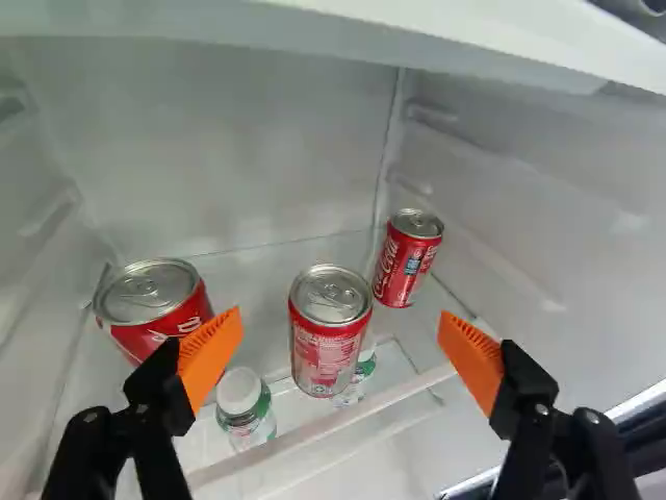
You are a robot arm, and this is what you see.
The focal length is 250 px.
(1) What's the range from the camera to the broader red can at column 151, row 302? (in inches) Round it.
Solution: It's 6 in away.
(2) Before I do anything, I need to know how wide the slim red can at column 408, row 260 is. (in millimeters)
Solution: About 52 mm, judging by the image.
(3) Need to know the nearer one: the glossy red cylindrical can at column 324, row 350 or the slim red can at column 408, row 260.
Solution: The closer one is the glossy red cylindrical can.
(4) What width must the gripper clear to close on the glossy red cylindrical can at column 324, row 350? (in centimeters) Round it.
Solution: 5 cm wide.
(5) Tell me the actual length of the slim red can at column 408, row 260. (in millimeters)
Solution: It measures roughly 111 mm.
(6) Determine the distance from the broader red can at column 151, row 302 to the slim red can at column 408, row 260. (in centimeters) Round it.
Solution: Somewhere around 20 cm.
